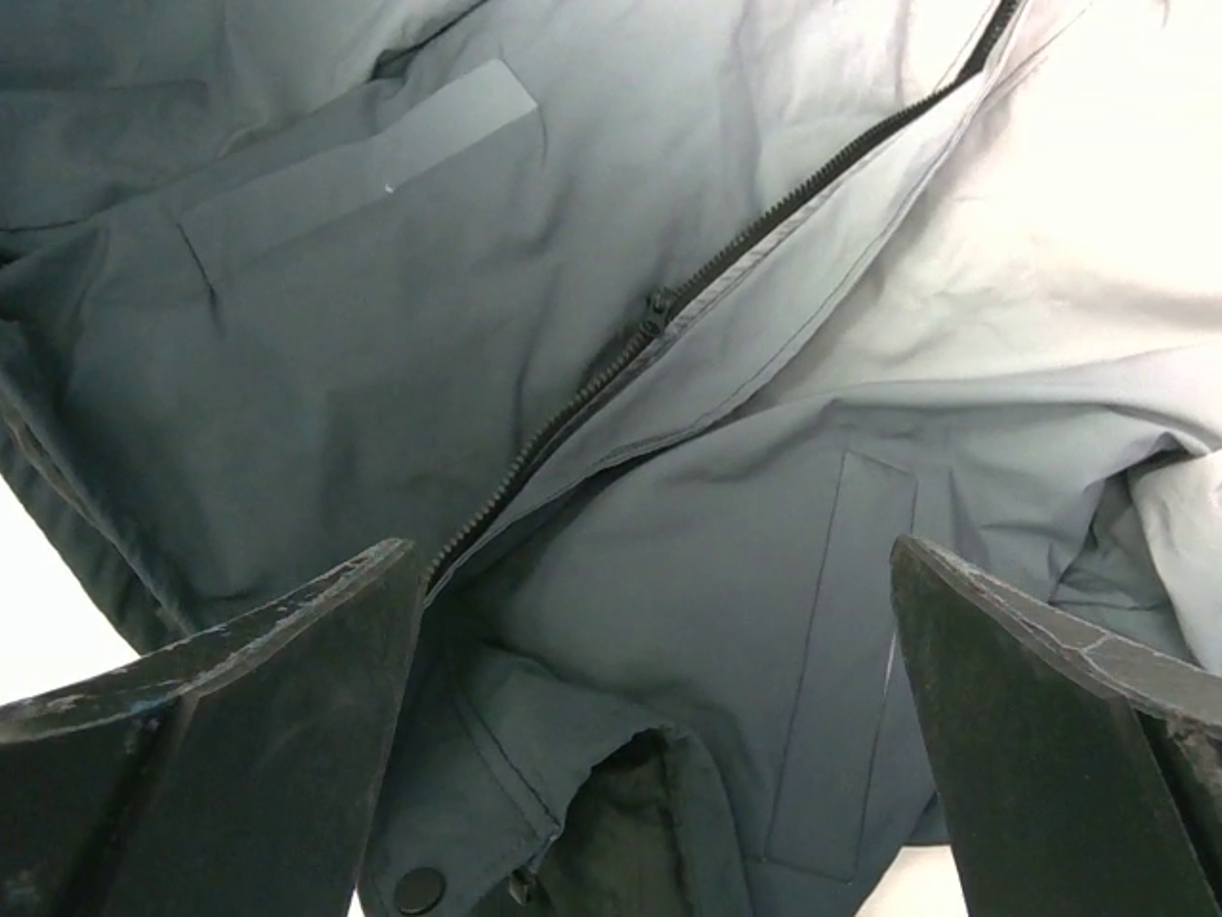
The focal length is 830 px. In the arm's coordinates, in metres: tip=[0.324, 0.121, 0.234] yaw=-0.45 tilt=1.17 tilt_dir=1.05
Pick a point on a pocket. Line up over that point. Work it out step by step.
Pocket: at (816, 831)
Going straight down, the gripper lands at: (589, 628)
Offset right in the picture: about 0.078 m
Offset up in the picture: about -0.069 m
Picture right, in the arm's axes = (cos(yaw), sin(yaw)) = (cos(-0.45), sin(-0.45)) = (0.900, -0.435)
Picture up, in the arm's axes = (-sin(yaw), cos(yaw)) = (0.435, 0.900)
Move = offset right * picture right + offset up * picture up = 0.078 * (0.900, -0.435) + (-0.069) * (0.435, 0.900) = (0.040, -0.096) m
Goal = tip + move = (0.324, 0.121) + (0.040, -0.096) = (0.364, 0.025) m
Distance to move = sqrt(0.040^2 + (-0.096)^2) = 0.104 m
Lined up already (within 0.02 m)? 0.104 >= 0.02, so no
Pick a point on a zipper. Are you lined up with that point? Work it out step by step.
Zipper: at (669, 300)
Going straight down, the gripper lands at: (589, 628)
Offset right in the picture: about 0.031 m
Offset up in the picture: about 0.140 m
Picture right, in the arm's axes = (cos(yaw), sin(yaw)) = (cos(-0.45), sin(-0.45)) = (0.900, -0.435)
Picture up, in the arm's axes = (-sin(yaw), cos(yaw)) = (0.435, 0.900)
Move = offset right * picture right + offset up * picture up = 0.031 * (0.900, -0.435) + 0.140 * (0.435, 0.900) = (0.089, 0.113) m
Goal = tip + move = (0.324, 0.121) + (0.089, 0.113) = (0.413, 0.234) m
Distance to move = sqrt(0.089^2 + 0.113^2) = 0.144 m
Lined up (within 0.02 m)? 0.144 >= 0.02, so no
